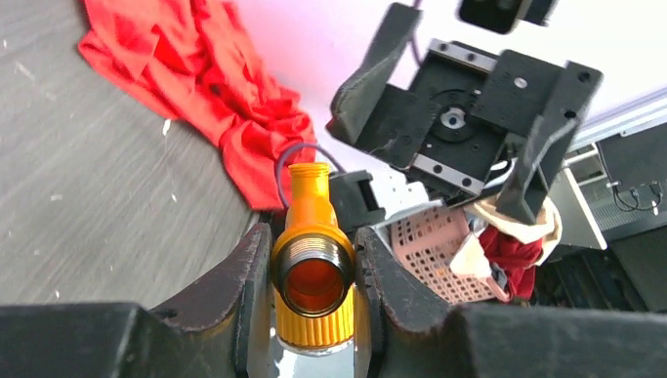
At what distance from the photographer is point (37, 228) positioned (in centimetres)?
29.8

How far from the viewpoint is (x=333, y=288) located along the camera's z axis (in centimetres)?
11.9

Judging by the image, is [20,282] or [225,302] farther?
[20,282]

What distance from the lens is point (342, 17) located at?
681 mm

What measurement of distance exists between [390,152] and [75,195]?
0.842ft

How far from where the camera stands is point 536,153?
199 mm

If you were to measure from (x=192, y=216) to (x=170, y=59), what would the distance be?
0.192m

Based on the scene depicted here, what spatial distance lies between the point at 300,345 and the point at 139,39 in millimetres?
422

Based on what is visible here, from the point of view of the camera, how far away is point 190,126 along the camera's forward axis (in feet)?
1.653

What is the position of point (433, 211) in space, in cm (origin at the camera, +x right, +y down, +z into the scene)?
(21.4, 4.9, 92.3)

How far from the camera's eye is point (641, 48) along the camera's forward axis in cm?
67.5

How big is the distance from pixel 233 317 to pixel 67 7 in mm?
462

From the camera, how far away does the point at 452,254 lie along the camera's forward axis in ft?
2.931

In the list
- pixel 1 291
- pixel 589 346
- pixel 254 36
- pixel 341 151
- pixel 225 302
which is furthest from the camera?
pixel 341 151

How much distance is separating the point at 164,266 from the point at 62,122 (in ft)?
0.507

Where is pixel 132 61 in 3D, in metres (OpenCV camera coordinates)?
(-0.212, -0.135, 0.434)

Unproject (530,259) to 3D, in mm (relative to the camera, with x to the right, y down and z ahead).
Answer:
(408, 146, 890)

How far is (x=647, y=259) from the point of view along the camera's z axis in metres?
4.822

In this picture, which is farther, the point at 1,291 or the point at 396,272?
the point at 1,291

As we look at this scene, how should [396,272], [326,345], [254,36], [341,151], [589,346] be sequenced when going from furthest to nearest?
[341,151], [254,36], [326,345], [396,272], [589,346]

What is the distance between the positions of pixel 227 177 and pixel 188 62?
0.504 ft

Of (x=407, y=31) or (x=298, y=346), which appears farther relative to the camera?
(x=407, y=31)

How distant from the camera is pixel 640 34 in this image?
26.11 inches
